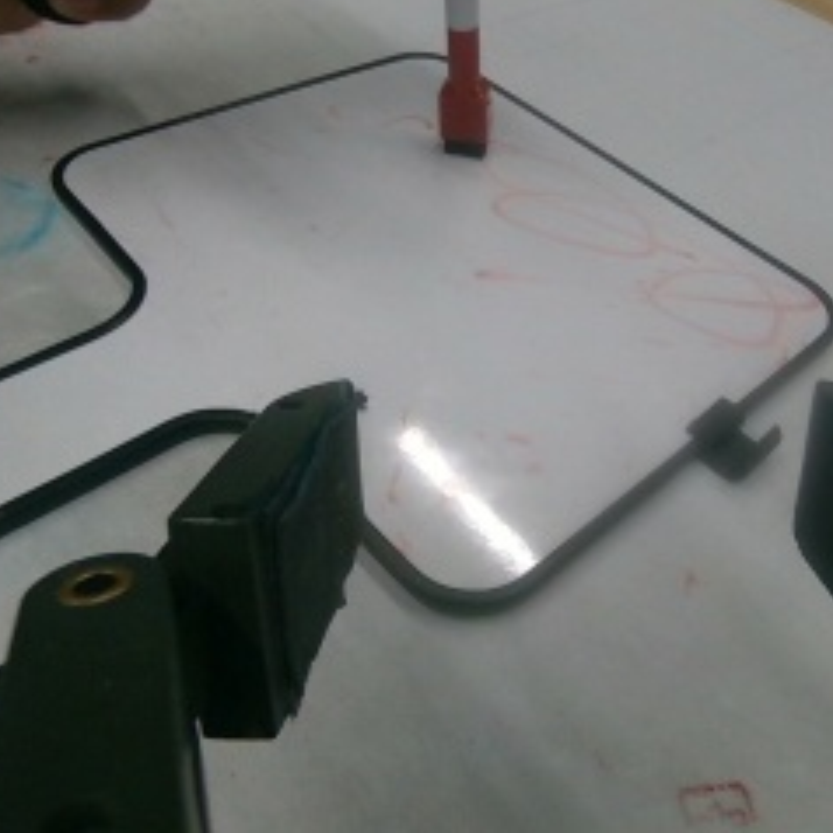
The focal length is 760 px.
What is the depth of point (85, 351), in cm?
18.6
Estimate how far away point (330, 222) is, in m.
0.231
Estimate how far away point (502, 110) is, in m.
0.287
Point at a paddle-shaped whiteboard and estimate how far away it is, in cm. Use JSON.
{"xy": [540, 313], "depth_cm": 21.5}
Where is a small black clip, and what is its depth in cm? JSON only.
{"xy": [729, 449], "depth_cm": 19.1}
